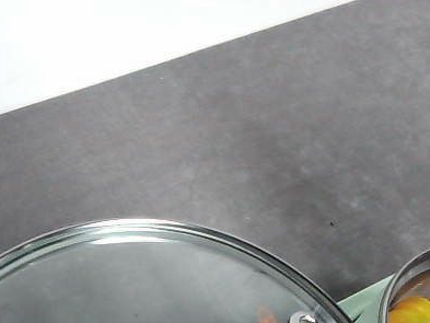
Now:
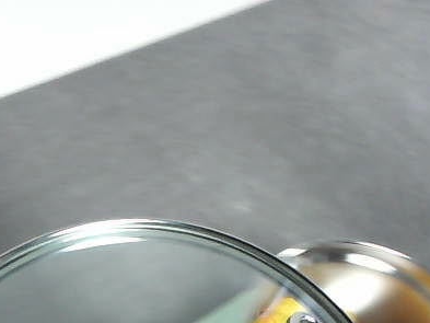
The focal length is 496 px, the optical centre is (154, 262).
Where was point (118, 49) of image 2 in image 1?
[234, 37]
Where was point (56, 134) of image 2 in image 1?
[169, 117]
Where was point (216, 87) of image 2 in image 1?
[332, 79]
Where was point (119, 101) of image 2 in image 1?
[232, 88]
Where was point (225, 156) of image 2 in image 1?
[339, 149]
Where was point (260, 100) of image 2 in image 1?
[379, 95]
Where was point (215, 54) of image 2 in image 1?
[332, 45]
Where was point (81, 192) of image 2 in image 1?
[191, 175]
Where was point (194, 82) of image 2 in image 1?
[309, 73]
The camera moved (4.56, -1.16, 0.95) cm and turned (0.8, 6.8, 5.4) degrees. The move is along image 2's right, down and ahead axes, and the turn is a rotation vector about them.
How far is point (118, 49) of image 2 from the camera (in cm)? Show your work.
Match in image 1: (234, 37)
Lens distortion: small
With the camera's turn undone = (234, 37) rotated by (-0.8, -6.8, -5.4) degrees = (153, 44)
Disparity in x = 153 − 118 = 35 px
Pixels from centre = 153 − 154 = -1 px
Depth = (focal length × move right − pixels from centre × move ahead) ÷ disparity = (496 × 4.56 − (-1) × 0.95) ÷ 35 = (2261.76 − (-0.95)) ÷ 35 = 2262.71 ÷ 35 = 64.6 cm
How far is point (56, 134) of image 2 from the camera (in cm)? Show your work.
Match in image 1: (169, 117)
Lens distortion: small
With the camera's turn undone = (169, 117) rotated by (-0.8, -6.8, -5.4) degrees = (97, 126)
Disparity in x = 97 − 56 = 41 px
Pixels from centre = 97 − 154 = -57 px
Depth = (focal length × move right − pixels from centre × move ahead) ÷ disparity = (496 × 4.56 − (-57) × 0.95) ÷ 41 = (2261.76 − (-54.15)) ÷ 41 = 2315.91 ÷ 41 = 56.5 cm
